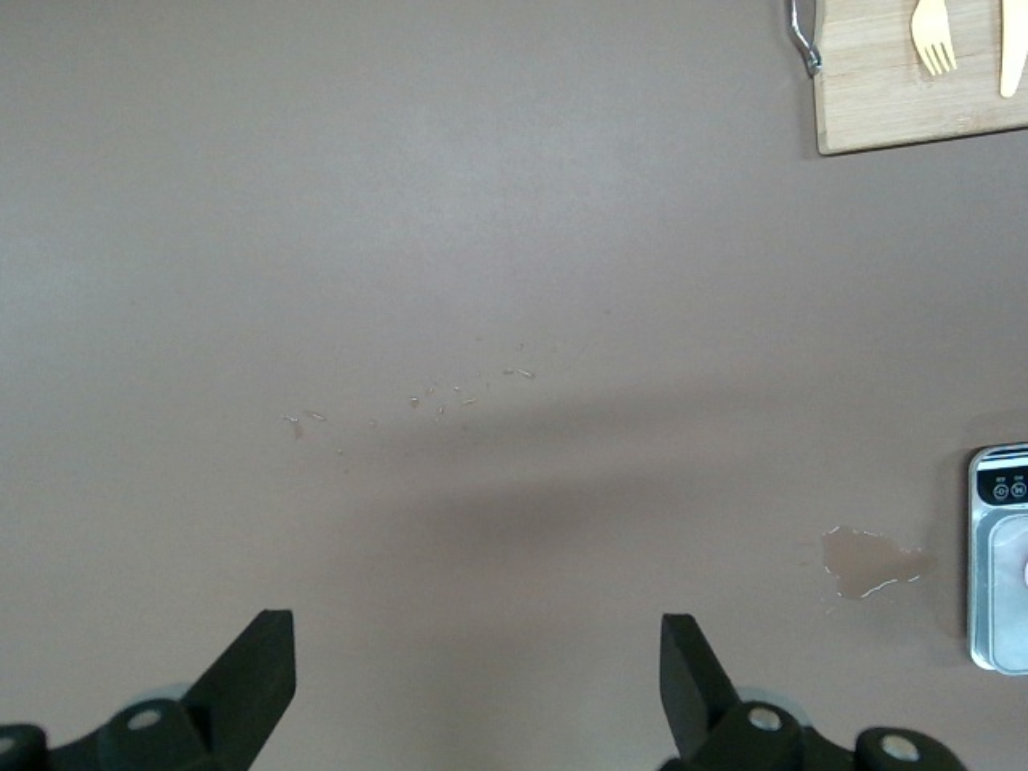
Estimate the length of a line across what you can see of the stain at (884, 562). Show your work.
Actual size ≈ 9.9 cm
Endpoints: (824, 562), (935, 562)
Size in pixels = 935 - 824 = 111 px
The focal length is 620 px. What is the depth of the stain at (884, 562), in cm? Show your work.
Depth = focal length * actual size / size in pixels = 620 * 9.9 / 111 = 55.3 cm
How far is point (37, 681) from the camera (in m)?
0.58
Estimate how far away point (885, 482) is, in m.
0.54
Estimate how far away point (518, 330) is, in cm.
51.7
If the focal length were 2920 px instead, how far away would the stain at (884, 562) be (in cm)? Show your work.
Depth = focal length * actual size / size in pixels = 2920 * 9.9 / 111 = 260.4 cm
